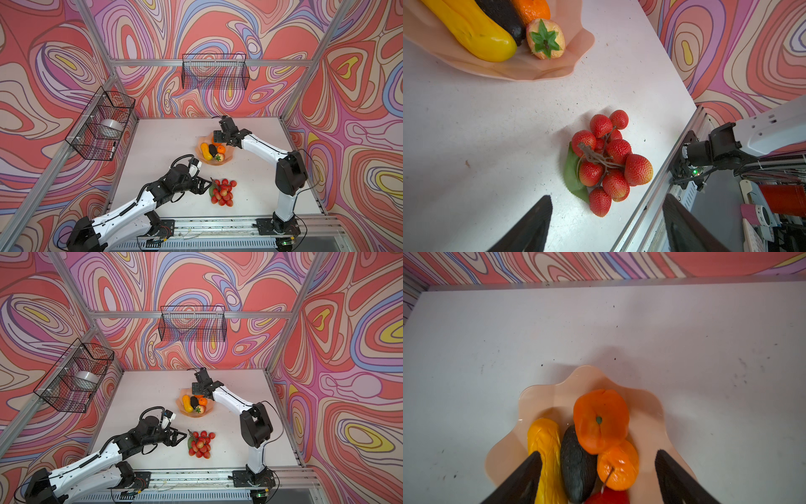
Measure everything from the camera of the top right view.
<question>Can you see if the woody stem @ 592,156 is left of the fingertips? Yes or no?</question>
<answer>yes</answer>
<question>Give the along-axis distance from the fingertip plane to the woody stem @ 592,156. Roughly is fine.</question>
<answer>8 centimetres more.</answer>
